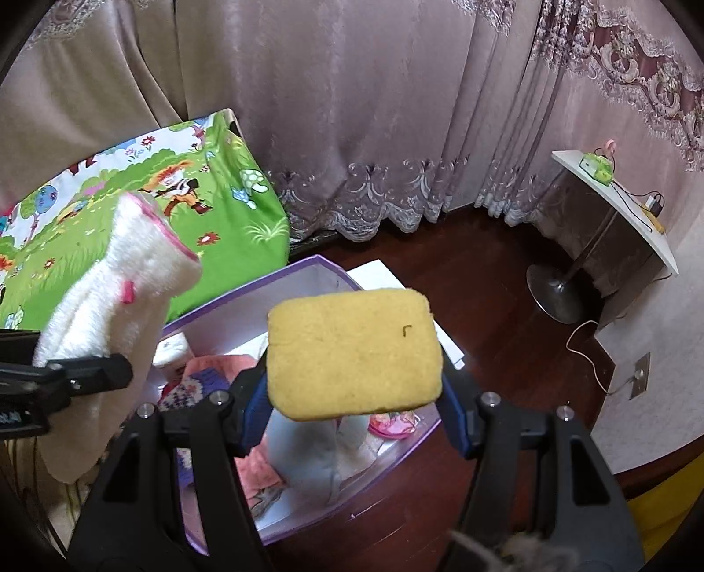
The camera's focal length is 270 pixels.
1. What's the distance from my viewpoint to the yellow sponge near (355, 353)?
It's about 9 centimeters away.
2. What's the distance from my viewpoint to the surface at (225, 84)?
It's about 53 centimeters away.
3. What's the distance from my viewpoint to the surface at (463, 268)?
It's about 126 centimeters away.
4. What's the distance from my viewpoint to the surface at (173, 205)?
It's about 40 centimeters away.
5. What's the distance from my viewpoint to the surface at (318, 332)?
It's about 10 centimeters away.
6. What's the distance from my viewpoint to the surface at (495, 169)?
It's about 134 centimeters away.
